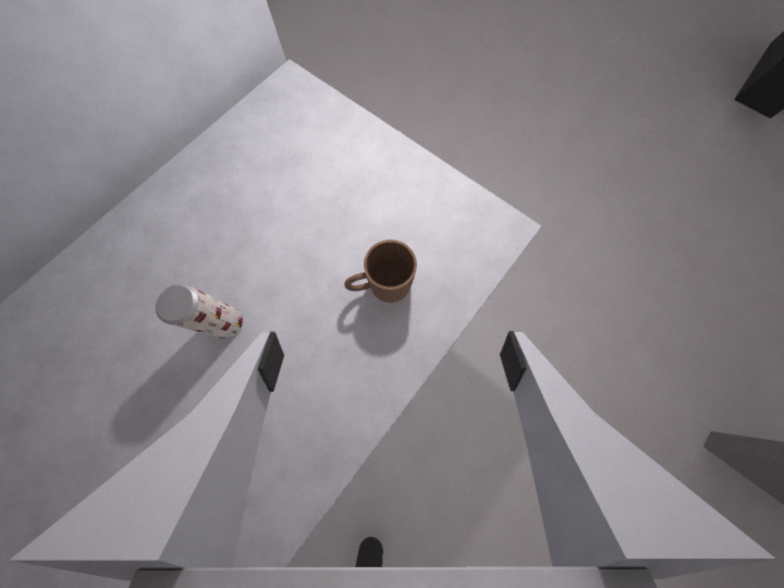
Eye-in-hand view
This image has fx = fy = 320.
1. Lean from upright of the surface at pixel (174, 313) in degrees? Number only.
90
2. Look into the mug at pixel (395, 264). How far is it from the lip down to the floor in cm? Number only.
8.6
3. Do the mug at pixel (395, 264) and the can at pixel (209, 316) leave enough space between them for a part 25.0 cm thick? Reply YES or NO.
NO
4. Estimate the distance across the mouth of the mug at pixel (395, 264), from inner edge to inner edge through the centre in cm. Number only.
6.9
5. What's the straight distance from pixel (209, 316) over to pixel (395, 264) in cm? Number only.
28.8
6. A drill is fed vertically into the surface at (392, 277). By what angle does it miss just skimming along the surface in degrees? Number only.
90
